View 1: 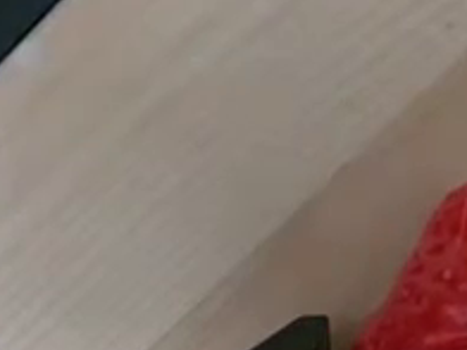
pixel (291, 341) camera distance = 3.7 inches.
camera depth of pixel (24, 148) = 4.7 inches.
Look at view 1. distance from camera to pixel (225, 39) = 4.4 inches.
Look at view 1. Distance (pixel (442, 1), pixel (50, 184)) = 2.4 inches.
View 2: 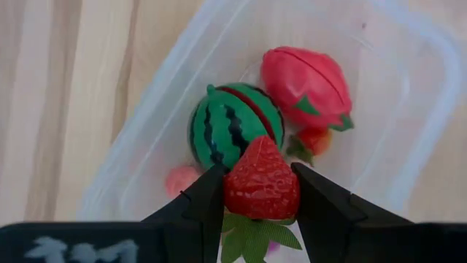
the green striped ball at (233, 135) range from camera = 5.0 inches.
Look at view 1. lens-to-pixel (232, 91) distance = 4.4 inches.
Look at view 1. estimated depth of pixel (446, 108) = 4.0 inches.
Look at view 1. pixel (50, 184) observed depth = 4.7 inches.
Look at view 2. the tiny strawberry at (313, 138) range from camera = 6.4 inches.
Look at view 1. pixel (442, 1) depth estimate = 4.0 inches.
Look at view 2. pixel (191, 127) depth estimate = 5.6 inches.
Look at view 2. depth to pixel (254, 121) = 5.1 inches.
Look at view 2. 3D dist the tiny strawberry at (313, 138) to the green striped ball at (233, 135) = 2.5 inches.
